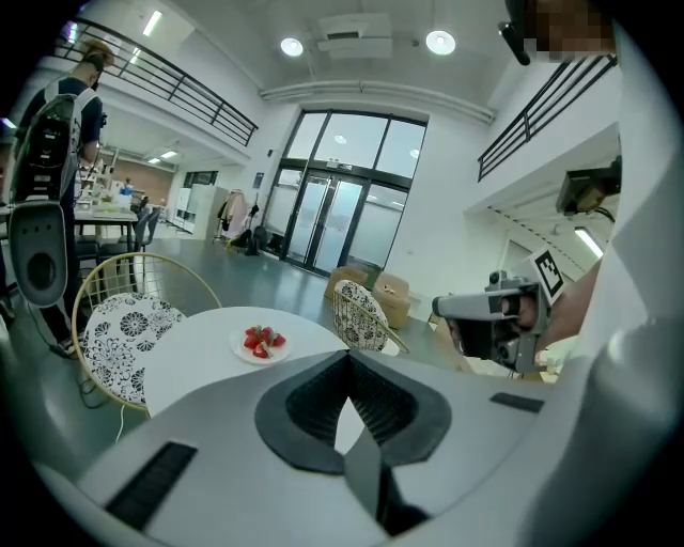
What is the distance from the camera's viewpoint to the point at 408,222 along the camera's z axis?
3.120 m

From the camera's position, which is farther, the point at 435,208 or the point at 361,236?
the point at 361,236

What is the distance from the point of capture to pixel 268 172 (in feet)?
11.980

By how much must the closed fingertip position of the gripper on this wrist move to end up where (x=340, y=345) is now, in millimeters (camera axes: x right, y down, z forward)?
(-19, 176, 359)

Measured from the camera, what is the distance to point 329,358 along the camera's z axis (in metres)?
0.094

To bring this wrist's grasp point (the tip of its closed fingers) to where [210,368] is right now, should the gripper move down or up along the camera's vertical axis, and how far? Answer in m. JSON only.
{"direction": "down", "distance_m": 0.137}

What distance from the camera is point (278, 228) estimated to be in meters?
4.044

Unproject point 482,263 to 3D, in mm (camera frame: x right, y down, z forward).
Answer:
(2907, -166, 2773)

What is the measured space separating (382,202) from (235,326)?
3732mm

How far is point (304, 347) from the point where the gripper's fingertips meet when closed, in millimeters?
354

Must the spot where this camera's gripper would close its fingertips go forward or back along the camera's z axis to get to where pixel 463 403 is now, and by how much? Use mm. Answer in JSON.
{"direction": "back", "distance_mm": 67}

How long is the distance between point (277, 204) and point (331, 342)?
443.8 cm

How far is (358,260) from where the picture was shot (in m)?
3.706

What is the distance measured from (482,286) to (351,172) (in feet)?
12.890

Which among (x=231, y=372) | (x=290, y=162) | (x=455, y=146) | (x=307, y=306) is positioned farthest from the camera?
(x=290, y=162)

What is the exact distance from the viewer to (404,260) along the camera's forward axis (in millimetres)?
3197

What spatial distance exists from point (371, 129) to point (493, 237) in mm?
3846

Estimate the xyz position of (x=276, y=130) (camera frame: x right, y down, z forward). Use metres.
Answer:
(-1.907, -3.975, 3.499)

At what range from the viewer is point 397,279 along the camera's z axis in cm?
294.9

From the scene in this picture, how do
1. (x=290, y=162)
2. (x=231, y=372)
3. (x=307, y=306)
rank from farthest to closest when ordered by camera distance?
(x=290, y=162) → (x=307, y=306) → (x=231, y=372)

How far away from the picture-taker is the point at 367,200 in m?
3.545

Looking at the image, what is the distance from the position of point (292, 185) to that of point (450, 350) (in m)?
4.995

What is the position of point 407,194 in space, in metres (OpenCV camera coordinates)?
(1.369, -1.642, 3.144)

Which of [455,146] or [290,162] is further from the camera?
[290,162]

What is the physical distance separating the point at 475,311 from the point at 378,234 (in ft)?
11.744

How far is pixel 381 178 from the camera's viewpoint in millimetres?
3349

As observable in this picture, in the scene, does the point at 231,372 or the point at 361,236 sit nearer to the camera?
the point at 231,372
